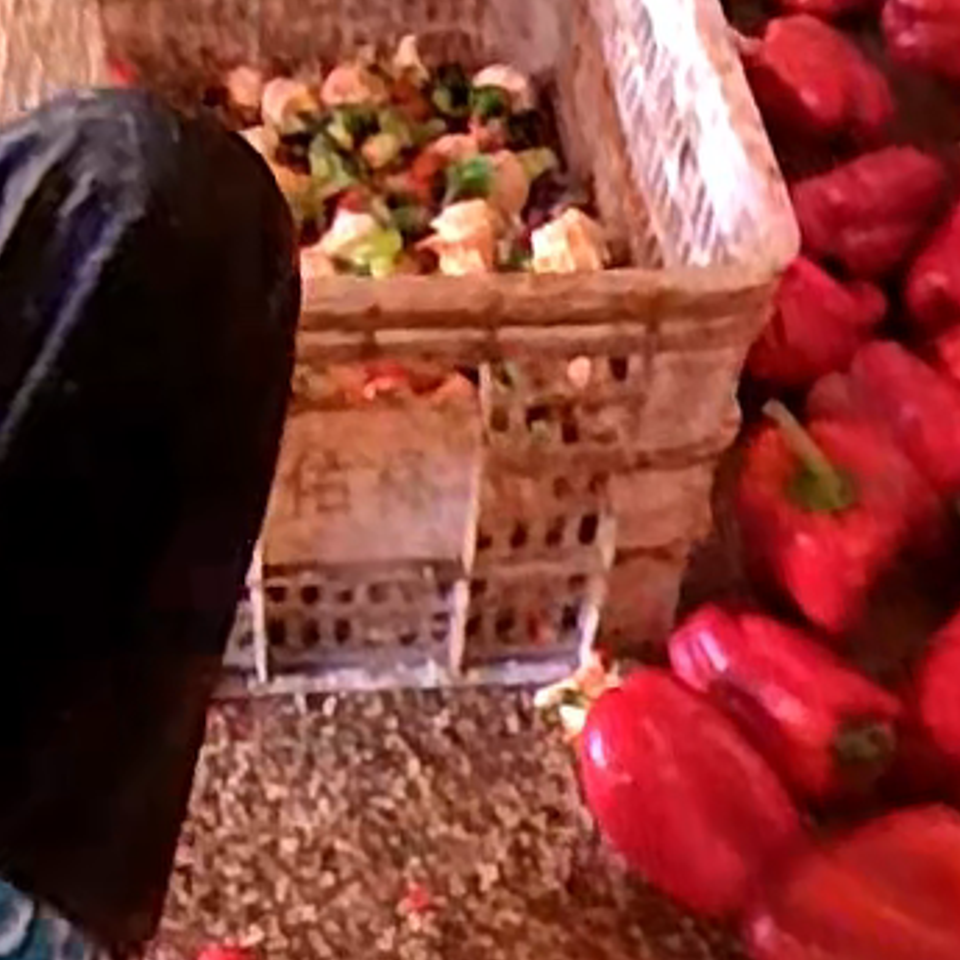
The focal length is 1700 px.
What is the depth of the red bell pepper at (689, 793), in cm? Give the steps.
Opposite edges: (589, 703), (770, 883)
Physical size ~ 12.0 cm
Apparent size = sqrt((770 - 589)**2 + (883 - 703)**2) = 255 px
Distance from the camera = focal length * physical size / apparent size = 1700 * 12.0 / 255 = 80.0 cm
